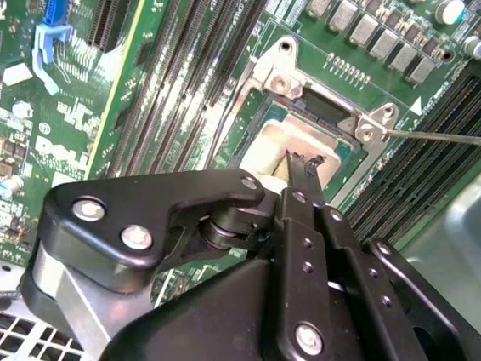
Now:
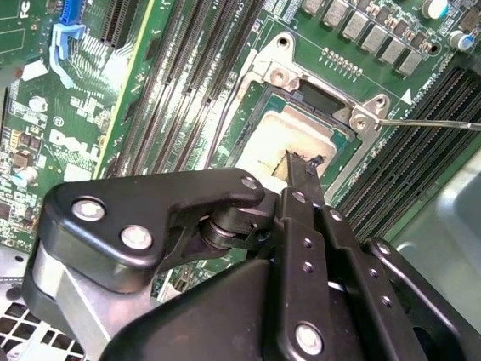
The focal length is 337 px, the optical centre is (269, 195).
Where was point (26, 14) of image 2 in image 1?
[3, 15]
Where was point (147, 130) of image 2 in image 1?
[139, 139]
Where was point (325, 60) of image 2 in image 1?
[330, 66]
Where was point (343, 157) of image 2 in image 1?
[348, 168]
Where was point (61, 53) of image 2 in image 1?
[45, 57]
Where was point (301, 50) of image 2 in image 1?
[304, 56]
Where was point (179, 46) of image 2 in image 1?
[174, 49]
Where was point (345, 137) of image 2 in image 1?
[350, 148]
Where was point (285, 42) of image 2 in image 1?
[287, 46]
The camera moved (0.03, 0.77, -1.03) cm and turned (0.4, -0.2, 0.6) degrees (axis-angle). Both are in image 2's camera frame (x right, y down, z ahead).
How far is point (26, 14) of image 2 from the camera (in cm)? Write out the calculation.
Same point in image 1: (3, 15)
Lens distortion: small
With the camera's turn undone = (3, 15) rotated by (-0.4, 0.2, -0.6) degrees = (4, 21)
Parallax in x = 4 - 26 = -22 px
Pixels from centre = 4 - 269 = -265 px
Depth = (focal length * move right - pixels from centre * move ahead) / parallax = (337 * 0.03 - (-265) * (-1.03)) / (-22) = (10.11 - 272.95) / (-22) = -262.84 / (-22) = 11.9 cm
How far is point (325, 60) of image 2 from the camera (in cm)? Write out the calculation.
Same point in image 1: (330, 66)
Lens distortion: small
With the camera's turn undone = (330, 66) rotated by (-0.4, 0.2, -0.6) degrees = (330, 68)
Parallax in y = 68 - 60 = 8 px, too small to triangulate
Estimated depth: about 15.6 cm
